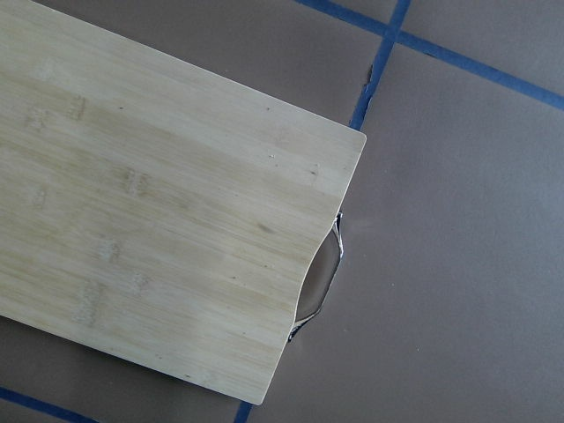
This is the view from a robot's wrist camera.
<question>Estimate the distance from the camera to pixel x=9, y=203.
A: 62.4 cm
B: 31.8 cm</question>
<answer>B</answer>
<question>Estimate the distance from the camera to pixel x=320, y=410.
A: 35.3 cm
B: 8.8 cm
C: 17.7 cm</question>
<answer>A</answer>
<question>Estimate the distance from the camera to pixel x=331, y=210.
A: 32.9 cm
B: 56.0 cm</question>
<answer>A</answer>
<question>Estimate the distance from the camera to pixel x=148, y=283.
A: 7.6 cm
B: 32.4 cm
C: 15.7 cm
D: 3.7 cm</question>
<answer>B</answer>
<question>Estimate the distance from the camera to pixel x=129, y=272.
A: 47.6 cm
B: 70.2 cm
C: 32.3 cm
D: 21.9 cm</question>
<answer>C</answer>
